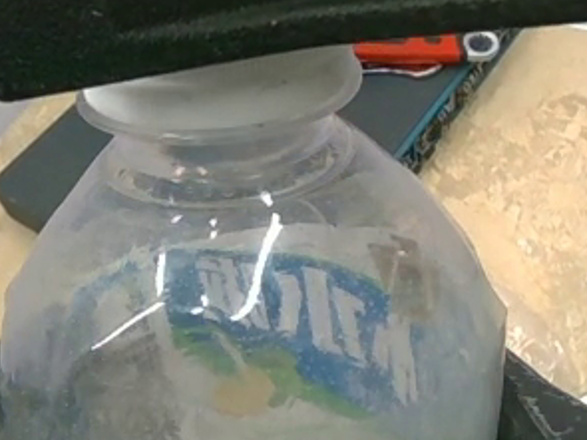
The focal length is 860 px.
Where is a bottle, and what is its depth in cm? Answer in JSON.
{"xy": [245, 395], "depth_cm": 9.1}
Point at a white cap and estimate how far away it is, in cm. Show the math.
Position in the image: (275, 90)
Edges: (91, 121), (361, 76)
Size in pixels = sqrt((361 - 91)**2 + (121 - 76)**2) = 274 px
Physical size ~ 3.0 cm
Distance = focal length * physical size / size in pixels = 860 * 3.0 / 274 = 9.4 cm
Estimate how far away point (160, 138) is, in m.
0.091
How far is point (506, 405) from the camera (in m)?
0.103
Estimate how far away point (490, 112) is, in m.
0.745
